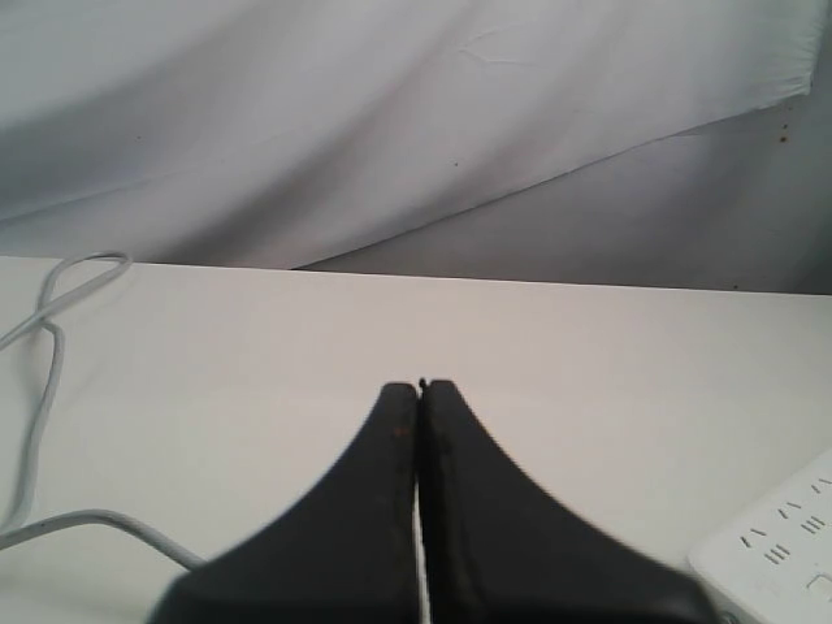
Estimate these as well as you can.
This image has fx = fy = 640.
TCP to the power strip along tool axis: 16.9 centimeters
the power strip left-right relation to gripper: right
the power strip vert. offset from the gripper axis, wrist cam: down by 19.2 centimeters
